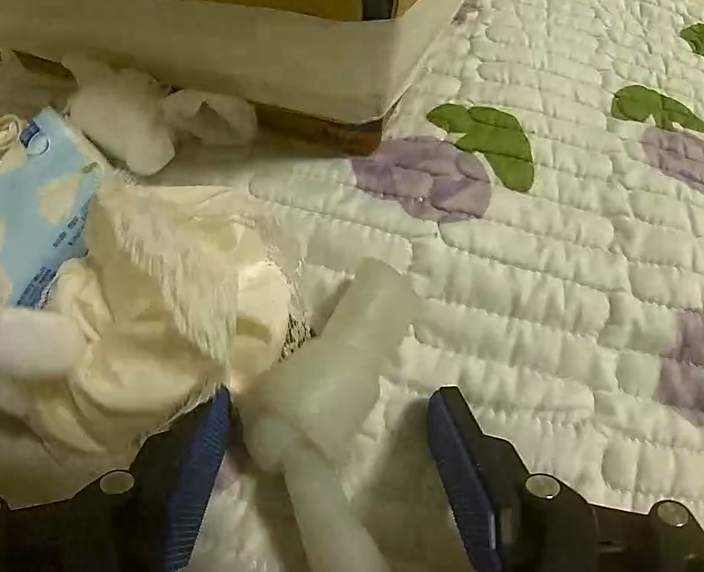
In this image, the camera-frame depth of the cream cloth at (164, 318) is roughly 9.6 cm.
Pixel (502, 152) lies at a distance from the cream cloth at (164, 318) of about 12.3 cm.
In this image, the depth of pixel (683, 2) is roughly 19.5 cm.
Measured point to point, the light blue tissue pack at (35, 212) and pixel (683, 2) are 35.1 cm apart.
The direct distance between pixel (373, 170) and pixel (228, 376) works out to 8.3 cm.
